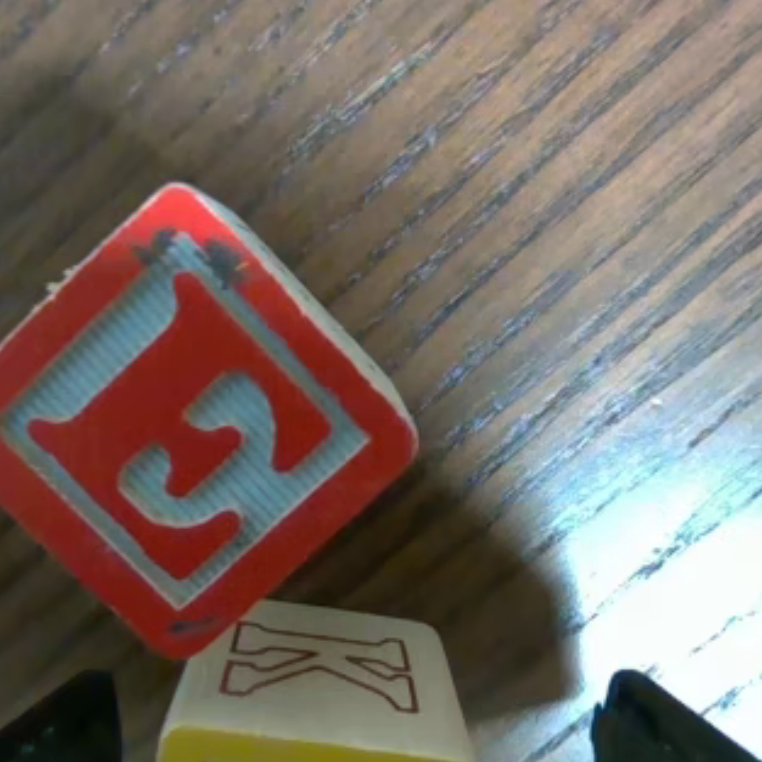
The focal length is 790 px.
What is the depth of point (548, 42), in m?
0.090
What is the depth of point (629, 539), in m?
0.101
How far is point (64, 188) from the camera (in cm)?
9.1
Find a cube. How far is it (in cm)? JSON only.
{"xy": [315, 760], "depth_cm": 7.1}
